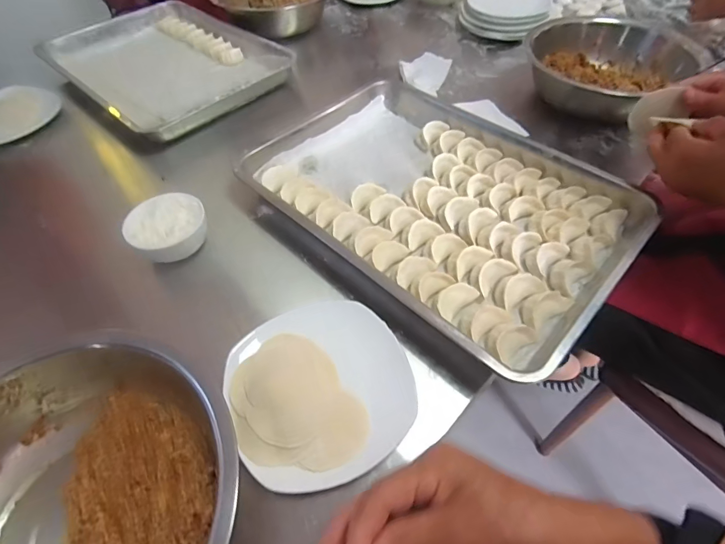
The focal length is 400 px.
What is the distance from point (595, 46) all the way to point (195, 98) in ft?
2.577

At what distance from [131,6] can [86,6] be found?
567mm

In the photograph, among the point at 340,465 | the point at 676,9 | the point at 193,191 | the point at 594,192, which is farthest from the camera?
the point at 676,9

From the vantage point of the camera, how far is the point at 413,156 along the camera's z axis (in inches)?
25.58

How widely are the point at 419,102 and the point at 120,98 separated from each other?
0.585m

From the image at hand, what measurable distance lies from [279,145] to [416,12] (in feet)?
2.263

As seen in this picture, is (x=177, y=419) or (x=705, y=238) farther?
(x=705, y=238)

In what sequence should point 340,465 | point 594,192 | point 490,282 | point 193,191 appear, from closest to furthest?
1. point 340,465
2. point 490,282
3. point 594,192
4. point 193,191

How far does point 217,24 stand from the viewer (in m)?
0.904

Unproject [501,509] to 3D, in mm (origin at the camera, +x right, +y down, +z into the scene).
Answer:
(78, 133, 224)

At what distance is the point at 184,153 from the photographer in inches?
28.87

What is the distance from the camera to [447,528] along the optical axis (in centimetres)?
22.4

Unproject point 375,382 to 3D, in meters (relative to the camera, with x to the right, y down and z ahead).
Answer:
(0.013, 0.109, 0.393)

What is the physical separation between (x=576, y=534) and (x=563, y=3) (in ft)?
4.005

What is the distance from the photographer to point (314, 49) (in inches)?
39.37

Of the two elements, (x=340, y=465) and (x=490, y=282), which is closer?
(x=340, y=465)

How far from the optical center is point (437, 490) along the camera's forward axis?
229 mm

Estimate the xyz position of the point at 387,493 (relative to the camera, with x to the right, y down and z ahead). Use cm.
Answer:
(1.5, 13.1, 23.5)

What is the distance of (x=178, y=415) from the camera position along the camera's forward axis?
0.378 metres

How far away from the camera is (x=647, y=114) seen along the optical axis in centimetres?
54.9

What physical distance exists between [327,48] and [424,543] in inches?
41.86

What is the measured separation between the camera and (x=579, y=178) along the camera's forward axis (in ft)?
1.833

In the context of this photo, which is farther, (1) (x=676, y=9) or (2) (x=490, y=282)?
(1) (x=676, y=9)
